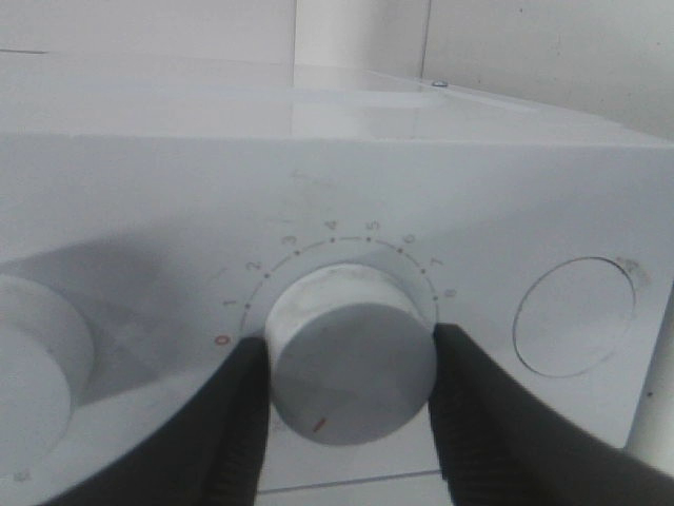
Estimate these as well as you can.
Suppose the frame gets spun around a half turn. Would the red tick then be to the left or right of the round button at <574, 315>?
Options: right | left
right
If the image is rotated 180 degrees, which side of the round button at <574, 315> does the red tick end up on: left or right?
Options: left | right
right
